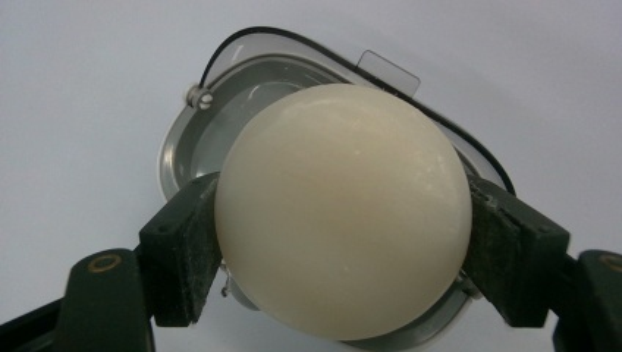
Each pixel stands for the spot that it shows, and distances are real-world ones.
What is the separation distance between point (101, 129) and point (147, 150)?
34 millimetres

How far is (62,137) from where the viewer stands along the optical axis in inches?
7.57

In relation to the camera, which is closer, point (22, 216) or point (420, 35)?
point (420, 35)

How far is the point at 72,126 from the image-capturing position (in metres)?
0.191

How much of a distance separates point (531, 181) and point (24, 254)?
11.10 inches

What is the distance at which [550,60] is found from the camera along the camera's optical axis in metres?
0.148

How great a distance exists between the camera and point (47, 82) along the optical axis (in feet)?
0.648

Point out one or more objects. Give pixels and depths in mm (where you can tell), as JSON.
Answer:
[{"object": "container", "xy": [220, 103], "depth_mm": 132}, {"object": "smooth cream-white ball", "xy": [342, 213]}]

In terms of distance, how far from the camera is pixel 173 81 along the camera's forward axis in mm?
181

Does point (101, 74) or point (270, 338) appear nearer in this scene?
point (270, 338)

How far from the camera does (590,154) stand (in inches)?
5.64

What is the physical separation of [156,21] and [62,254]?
0.486 ft

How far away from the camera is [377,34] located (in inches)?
6.42

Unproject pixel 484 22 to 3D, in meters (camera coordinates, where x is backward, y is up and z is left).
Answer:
(-0.155, 0.075, -0.085)

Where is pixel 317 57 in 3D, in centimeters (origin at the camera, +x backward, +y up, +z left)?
(-12.6, 4.7, -0.3)

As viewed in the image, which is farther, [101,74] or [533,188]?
[101,74]

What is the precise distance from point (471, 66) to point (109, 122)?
7.91 inches

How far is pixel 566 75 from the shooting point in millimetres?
147
